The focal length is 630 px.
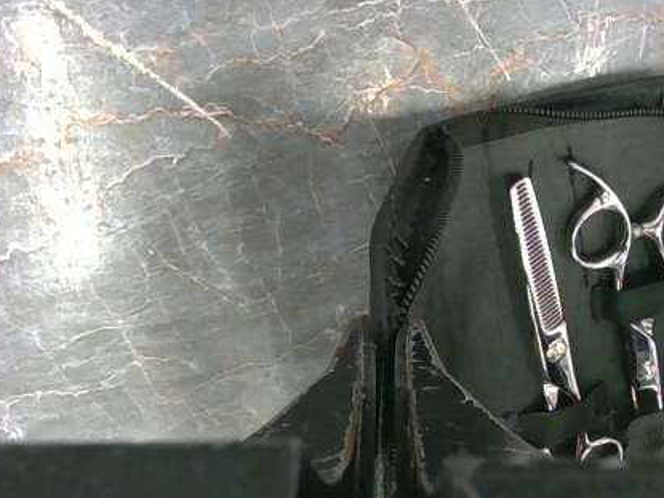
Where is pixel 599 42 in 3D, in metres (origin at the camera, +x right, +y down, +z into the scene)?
(0.087, -0.067, 0.196)

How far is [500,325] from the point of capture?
0.759 feet

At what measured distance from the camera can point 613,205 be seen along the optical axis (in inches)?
8.56

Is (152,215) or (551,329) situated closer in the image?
(152,215)

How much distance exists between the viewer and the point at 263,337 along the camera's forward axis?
0.695ft

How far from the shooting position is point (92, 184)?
183mm

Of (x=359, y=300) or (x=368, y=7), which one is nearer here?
(x=368, y=7)

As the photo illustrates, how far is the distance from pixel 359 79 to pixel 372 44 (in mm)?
11

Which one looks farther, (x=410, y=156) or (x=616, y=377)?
(x=616, y=377)

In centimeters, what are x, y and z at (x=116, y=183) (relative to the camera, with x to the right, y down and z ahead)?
(-6.1, -1.8, 18.4)

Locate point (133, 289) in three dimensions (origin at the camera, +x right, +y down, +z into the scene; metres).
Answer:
(-0.060, 0.012, 0.197)

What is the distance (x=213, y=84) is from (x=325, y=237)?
5.8 centimetres

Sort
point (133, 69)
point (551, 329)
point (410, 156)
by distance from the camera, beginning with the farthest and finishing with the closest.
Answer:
point (551, 329), point (410, 156), point (133, 69)

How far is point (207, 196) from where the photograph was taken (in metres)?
0.190

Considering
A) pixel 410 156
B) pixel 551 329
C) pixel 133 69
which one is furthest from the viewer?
pixel 551 329

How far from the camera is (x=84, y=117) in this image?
0.176 metres

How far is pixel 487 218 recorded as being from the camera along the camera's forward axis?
214mm

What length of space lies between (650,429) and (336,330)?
0.495 ft

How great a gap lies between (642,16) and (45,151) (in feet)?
0.611

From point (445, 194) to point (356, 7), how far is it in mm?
60

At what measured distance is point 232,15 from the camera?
17.3 centimetres

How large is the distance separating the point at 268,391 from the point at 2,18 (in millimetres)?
135

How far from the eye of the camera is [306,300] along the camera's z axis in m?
0.210
